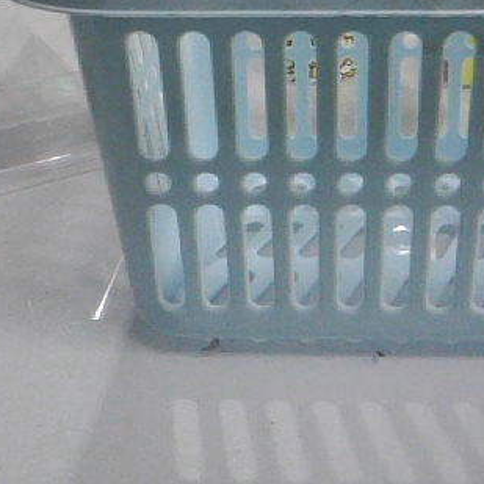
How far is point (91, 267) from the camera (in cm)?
40.8
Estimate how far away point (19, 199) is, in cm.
47.4
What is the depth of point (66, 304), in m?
0.380
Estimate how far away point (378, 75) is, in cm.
28.1
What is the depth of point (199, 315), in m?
0.334
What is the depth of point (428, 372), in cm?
33.7
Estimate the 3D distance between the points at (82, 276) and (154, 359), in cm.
8.1
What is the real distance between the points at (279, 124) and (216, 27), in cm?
4.4
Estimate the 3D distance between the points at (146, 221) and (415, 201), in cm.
11.0
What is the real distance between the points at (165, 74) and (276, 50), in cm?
4.2
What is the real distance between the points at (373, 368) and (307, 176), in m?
0.098
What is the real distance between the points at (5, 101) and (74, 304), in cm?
30.1
